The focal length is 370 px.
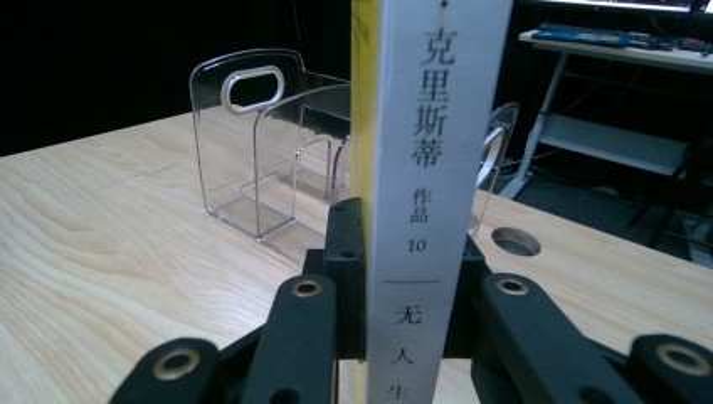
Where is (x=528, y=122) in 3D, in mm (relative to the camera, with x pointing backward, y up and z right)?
(-1793, 399, 858)

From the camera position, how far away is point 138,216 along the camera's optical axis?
360 millimetres

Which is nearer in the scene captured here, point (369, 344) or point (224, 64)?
point (369, 344)

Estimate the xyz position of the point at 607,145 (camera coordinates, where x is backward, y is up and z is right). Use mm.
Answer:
(-1591, 252, 1111)

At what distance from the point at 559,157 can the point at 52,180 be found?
6.595 feet

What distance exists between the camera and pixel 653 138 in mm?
1501

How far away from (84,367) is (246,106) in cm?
24.8

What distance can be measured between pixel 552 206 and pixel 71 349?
1824 mm

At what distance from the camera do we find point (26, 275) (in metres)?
0.285

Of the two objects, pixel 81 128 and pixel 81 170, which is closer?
pixel 81 170

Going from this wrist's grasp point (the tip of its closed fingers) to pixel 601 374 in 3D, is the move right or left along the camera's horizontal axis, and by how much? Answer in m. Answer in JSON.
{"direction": "right", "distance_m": 0.026}

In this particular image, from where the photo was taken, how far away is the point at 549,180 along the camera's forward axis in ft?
6.279

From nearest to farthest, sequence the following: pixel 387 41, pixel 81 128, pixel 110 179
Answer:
pixel 387 41, pixel 110 179, pixel 81 128

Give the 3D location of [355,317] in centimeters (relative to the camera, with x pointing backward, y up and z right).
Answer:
(-7.9, -2.5, 0.0)

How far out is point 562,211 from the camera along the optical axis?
1.654 metres

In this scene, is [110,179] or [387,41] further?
[110,179]

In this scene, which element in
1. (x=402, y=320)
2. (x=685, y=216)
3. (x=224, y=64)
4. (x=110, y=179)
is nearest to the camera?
(x=402, y=320)

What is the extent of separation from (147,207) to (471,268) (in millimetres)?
381

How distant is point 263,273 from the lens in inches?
12.09

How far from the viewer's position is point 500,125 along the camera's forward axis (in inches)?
10.45

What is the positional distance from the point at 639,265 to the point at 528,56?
1612 mm

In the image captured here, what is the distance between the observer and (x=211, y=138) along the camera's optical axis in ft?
1.113

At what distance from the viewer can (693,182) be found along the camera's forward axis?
1.166m

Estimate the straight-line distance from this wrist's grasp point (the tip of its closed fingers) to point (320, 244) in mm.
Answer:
237

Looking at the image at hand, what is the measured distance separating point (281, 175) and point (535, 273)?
0.248 meters

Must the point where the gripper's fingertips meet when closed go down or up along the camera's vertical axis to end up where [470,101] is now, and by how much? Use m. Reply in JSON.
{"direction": "up", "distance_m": 0.023}

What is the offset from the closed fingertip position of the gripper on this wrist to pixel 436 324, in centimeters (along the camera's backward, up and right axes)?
(3.9, -1.6, 0.7)
